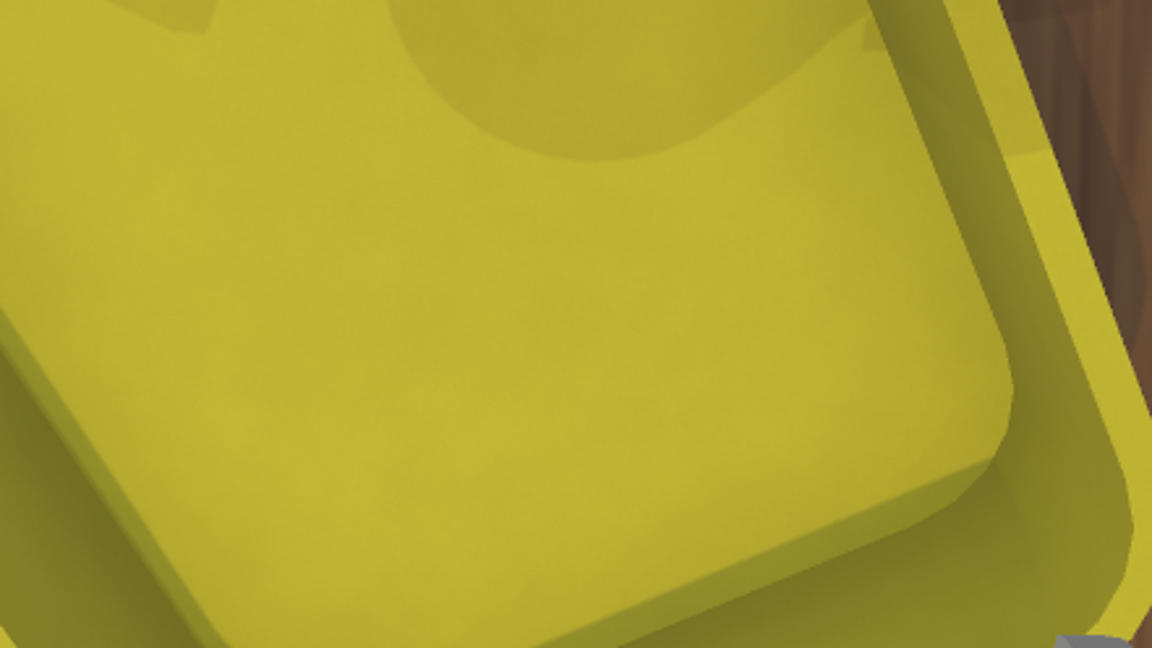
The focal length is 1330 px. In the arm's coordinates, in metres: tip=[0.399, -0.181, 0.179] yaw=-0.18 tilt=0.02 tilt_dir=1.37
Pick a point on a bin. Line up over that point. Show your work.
Bin: at (380, 181)
Where the gripper would land: (453, 138)
Error right in the image ~ -0.015 m
Error up in the image ~ -0.009 m
Image right, in the arm's axes = (cos(yaw), sin(yaw)) = (cos(-0.18), sin(-0.18)) = (0.984, -0.179)
Image up, in the arm's axes = (-sin(yaw), cos(yaw)) = (0.179, 0.984)
Move = error right * image right + error up * image up = -0.015 * (0.984, -0.179) + (-0.009) * (0.179, 0.984) = (-0.016, -0.006) m
New position = tip + move = (0.399, -0.181) + (-0.016, -0.006) = (0.383, -0.187) m
Length of the move = sqrt((-0.016)**2 + (-0.006)**2) = 0.017 m
Lined up before the move (within 0.02 m)? 0.017 < 0.02, so yes
